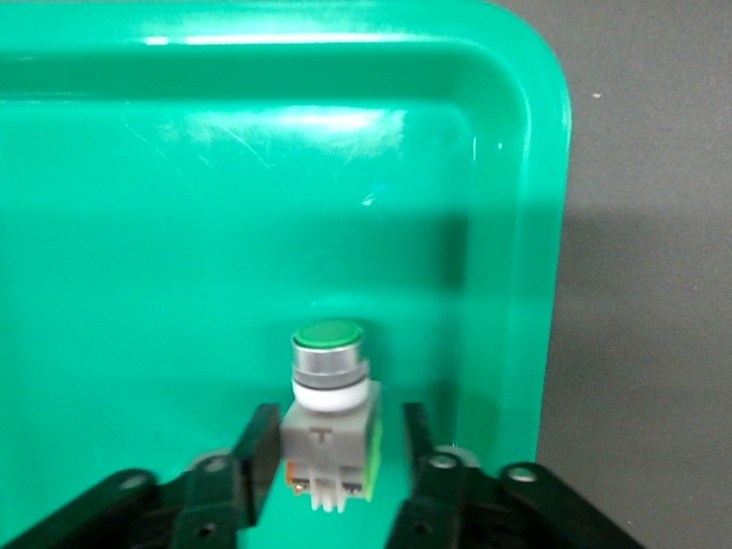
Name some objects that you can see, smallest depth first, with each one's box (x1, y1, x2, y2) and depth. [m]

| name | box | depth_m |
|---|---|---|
| green push button switch | [294, 320, 363, 349] | 0.163 |
| green plastic tray | [0, 1, 570, 548] | 0.168 |

